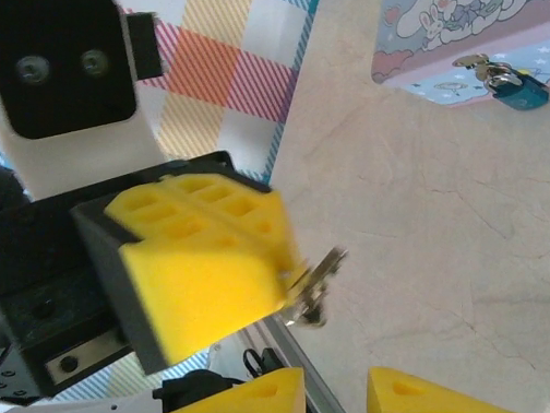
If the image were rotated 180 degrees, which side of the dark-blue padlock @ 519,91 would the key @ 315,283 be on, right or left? right
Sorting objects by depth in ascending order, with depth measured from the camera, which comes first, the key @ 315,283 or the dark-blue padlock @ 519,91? the key
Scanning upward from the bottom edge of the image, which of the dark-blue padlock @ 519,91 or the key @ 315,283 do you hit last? the dark-blue padlock
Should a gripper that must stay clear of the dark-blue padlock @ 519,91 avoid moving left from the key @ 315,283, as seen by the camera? no
